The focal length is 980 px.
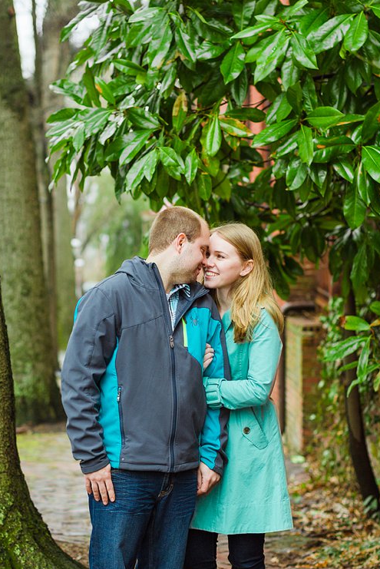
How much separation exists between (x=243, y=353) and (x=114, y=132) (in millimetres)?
1372

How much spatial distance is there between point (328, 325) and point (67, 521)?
8.92 ft

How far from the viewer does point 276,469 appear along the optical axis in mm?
4044

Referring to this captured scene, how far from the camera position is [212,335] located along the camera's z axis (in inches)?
157

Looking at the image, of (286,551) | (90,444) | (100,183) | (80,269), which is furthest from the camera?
(80,269)

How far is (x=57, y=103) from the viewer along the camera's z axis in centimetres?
1738

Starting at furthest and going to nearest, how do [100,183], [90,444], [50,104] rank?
[100,183] > [50,104] > [90,444]

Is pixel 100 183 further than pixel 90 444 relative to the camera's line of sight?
Yes

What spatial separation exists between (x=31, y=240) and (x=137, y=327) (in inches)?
354

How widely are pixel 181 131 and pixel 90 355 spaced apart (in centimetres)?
154

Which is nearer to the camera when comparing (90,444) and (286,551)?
(90,444)

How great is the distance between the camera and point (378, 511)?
695 cm

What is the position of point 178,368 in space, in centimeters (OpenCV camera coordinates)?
(-4, 32, 373)

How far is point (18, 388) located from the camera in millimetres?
12587

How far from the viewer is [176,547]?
3.93 meters

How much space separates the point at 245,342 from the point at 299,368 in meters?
5.99

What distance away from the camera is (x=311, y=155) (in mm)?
4097

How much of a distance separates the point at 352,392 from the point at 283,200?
1.94 m

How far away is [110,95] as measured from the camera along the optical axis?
488 cm

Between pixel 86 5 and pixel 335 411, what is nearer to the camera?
pixel 86 5

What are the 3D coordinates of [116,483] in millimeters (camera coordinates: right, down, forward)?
(-278, 749, 3715)

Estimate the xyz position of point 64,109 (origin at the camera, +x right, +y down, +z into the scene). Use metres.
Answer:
(-0.65, -0.91, 5.11)

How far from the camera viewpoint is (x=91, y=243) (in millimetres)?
51333
